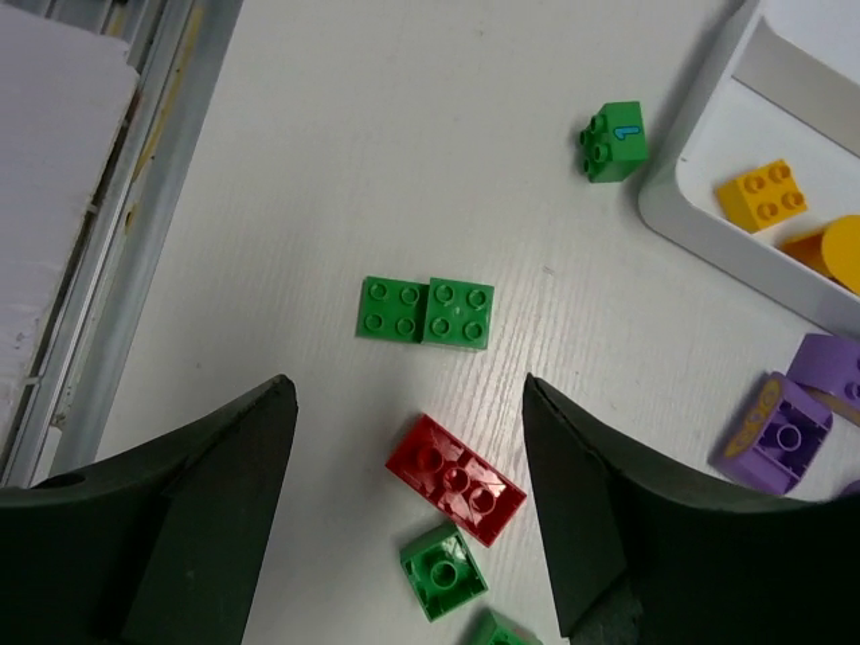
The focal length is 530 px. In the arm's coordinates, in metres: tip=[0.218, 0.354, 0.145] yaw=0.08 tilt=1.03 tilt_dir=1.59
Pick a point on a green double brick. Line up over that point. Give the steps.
Green double brick: at (425, 313)
Where the gripper would land: (391, 395)
Offset right in the picture ≈ 0.016 m
Offset up in the picture ≈ 0.041 m
Picture right, in the arm's axes = (cos(yaw), sin(yaw)) = (cos(0.08), sin(0.08)) = (0.997, 0.080)
Picture up, in the arm's axes = (-sin(yaw), cos(yaw)) = (-0.080, 0.997)
Move = offset right × picture right + offset up × picture up = 0.016 × (0.997, 0.080) + 0.041 × (-0.080, 0.997) = (0.013, 0.042) m
Target = tip + move = (0.218, 0.354) + (0.013, 0.042) = (0.231, 0.396) m
Distance to move = √(0.013² + 0.042²) = 0.044 m
Already lined up (within 0.02 m)? 0.044 ≥ 0.02, so no
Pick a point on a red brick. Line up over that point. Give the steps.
Red brick: at (457, 480)
Where the gripper would land: (391, 395)
Offset right in the picture ≈ 0.032 m
Offset up in the picture ≈ -0.041 m
Picture right, in the arm's axes = (cos(yaw), sin(yaw)) = (cos(0.08), sin(0.08)) = (0.997, 0.080)
Picture up, in the arm's axes = (-sin(yaw), cos(yaw)) = (-0.080, 0.997)
Move = offset right × picture right + offset up × picture up = 0.032 × (0.997, 0.080) + (-0.041) × (-0.080, 0.997) = (0.035, -0.038) m
Target = tip + move = (0.218, 0.354) + (0.035, -0.038) = (0.253, 0.316) m
Distance to move = √(0.035² + (-0.038)²) = 0.052 m
Already lined up (within 0.02 m)? 0.052 ≥ 0.02, so no
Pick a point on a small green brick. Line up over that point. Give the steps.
Small green brick: at (442, 570)
Where the gripper would land: (391, 395)
Offset right in the picture ≈ 0.025 m
Offset up in the picture ≈ -0.084 m
Picture right, in the arm's axes = (cos(yaw), sin(yaw)) = (cos(0.08), sin(0.08)) = (0.997, 0.080)
Picture up, in the arm's axes = (-sin(yaw), cos(yaw)) = (-0.080, 0.997)
Move = offset right × picture right + offset up × picture up = 0.025 × (0.997, 0.080) + (-0.084) × (-0.080, 0.997) = (0.032, -0.082) m
Target = tip + move = (0.218, 0.354) + (0.032, -0.082) = (0.250, 0.272) m
Distance to move = √(0.032² + (-0.082)²) = 0.088 m
Already lined up (within 0.02 m)? 0.088 ≥ 0.02, so no
